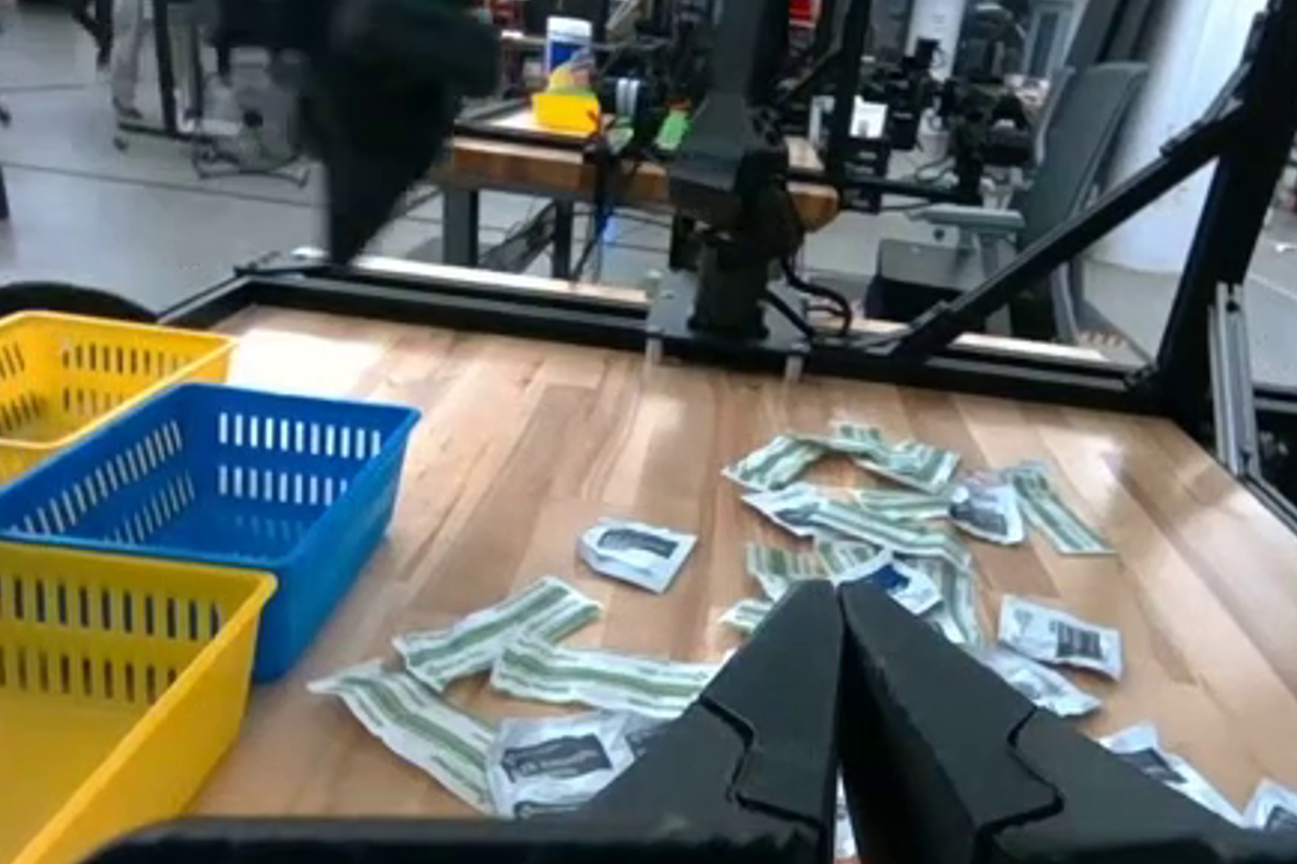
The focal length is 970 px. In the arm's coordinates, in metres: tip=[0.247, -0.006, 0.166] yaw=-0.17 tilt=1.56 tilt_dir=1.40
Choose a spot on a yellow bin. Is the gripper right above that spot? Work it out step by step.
Yellow bin: at (19, 674)
Spot straight below the gripper: below the picture
Error right in the picture ≈ -0.237 m
Error up in the picture ≈ 0.180 m
Picture right, in the arm's axes = (cos(yaw), sin(yaw)) = (cos(-0.17), sin(-0.17)) = (0.986, -0.169)
Picture up, in the arm's axes = (-sin(yaw), cos(yaw)) = (0.169, 0.986)
Move = error right · picture right + error up · picture up = -0.237 · (0.986, -0.169) + 0.180 · (0.169, 0.986) = (-0.203, 0.218) m
Target = tip + move = (0.247, -0.006) + (-0.203, 0.218) = (0.044, 0.212) m
Length of the move = √((-0.203)² + 0.218²) = 0.298 m
Lined up (within 0.02 m)? 0.298 ≥ 0.02, so no
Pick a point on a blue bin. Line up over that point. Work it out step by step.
Blue bin: at (234, 476)
Spot straight below the gripper: below the picture
Error right in the picture ≈ -0.238 m
Error up in the picture ≈ 0.328 m
Picture right, in the arm's axes = (cos(yaw), sin(yaw)) = (cos(-0.17), sin(-0.17)) = (0.986, -0.169)
Picture up, in the arm's axes = (-sin(yaw), cos(yaw)) = (0.169, 0.986)
Move = error right · picture right + error up · picture up = -0.238 · (0.986, -0.169) + 0.328 · (0.169, 0.986) = (-0.179, 0.364) m
Target = tip + move = (0.247, -0.006) + (-0.179, 0.364) = (0.068, 0.358) m
Length of the move = √((-0.179)² + 0.364²) = 0.406 m
Lined up already (within 0.02 m)? 0.406 ≥ 0.02, so no
